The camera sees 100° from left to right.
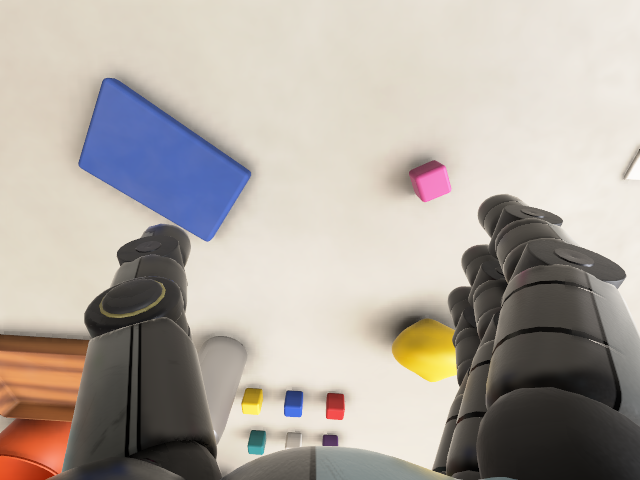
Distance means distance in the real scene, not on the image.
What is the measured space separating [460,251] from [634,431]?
1.041 feet

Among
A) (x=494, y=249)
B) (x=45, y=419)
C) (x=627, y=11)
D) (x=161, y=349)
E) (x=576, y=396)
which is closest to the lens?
(x=576, y=396)

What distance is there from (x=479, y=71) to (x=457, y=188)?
10.8cm

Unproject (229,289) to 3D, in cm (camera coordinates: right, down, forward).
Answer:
(-12.3, 6.7, 36.6)

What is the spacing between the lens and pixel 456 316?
15.6cm

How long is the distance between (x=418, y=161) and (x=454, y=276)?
160 mm

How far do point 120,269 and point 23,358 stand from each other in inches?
21.60

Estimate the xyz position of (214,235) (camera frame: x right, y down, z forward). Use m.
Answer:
(-0.126, -0.005, 0.320)

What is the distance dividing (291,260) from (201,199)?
126mm

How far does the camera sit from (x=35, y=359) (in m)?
0.44

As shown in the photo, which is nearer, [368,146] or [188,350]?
[188,350]

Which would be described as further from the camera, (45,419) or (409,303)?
(45,419)

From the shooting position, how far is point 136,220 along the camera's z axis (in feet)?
1.06

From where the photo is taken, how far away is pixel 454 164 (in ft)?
0.92

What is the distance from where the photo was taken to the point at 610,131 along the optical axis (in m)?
0.26

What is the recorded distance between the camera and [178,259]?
0.13 metres

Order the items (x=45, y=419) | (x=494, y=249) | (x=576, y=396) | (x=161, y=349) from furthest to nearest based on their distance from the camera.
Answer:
(x=45, y=419) > (x=494, y=249) > (x=161, y=349) > (x=576, y=396)

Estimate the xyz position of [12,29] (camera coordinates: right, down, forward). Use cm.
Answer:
(-27.2, -18.6, 23.8)

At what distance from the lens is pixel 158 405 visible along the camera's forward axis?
0.06 meters

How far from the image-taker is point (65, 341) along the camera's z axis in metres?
0.41

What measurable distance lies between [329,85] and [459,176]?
16.3 cm

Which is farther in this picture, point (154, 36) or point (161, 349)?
point (154, 36)

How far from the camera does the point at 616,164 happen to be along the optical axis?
0.28 metres
